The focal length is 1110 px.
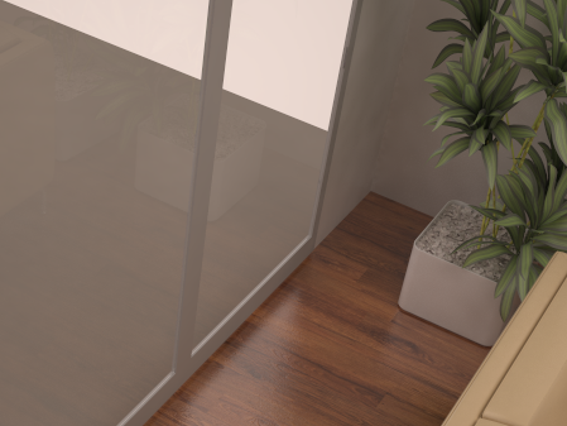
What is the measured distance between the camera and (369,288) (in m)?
4.56

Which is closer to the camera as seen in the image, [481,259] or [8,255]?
[8,255]

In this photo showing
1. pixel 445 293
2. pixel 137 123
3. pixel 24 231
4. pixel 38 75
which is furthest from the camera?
pixel 445 293

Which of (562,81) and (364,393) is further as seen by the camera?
(364,393)

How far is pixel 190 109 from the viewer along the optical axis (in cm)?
316

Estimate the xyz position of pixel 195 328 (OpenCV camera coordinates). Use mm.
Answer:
(-306, 398, 3834)

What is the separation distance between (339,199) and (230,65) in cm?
157

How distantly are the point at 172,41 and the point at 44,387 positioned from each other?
3.24 ft

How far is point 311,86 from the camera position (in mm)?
3944

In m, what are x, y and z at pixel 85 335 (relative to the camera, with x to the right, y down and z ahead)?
(-0.56, 0.34, 3.10)

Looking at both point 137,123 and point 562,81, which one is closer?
point 137,123

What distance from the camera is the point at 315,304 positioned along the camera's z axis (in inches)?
174

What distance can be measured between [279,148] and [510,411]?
141 cm

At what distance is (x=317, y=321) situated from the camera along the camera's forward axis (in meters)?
4.34

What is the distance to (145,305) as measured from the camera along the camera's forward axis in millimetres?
3394

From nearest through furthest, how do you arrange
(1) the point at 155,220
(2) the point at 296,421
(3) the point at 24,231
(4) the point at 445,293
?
(3) the point at 24,231
(1) the point at 155,220
(2) the point at 296,421
(4) the point at 445,293

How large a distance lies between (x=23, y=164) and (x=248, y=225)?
148cm

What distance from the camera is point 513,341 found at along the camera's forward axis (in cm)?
314

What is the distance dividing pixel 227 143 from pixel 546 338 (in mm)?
1128

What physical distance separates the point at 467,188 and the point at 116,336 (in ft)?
6.94

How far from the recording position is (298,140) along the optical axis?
4039mm

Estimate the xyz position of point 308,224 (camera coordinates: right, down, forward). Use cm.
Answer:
(10, 5, 451)

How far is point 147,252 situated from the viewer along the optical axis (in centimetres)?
326
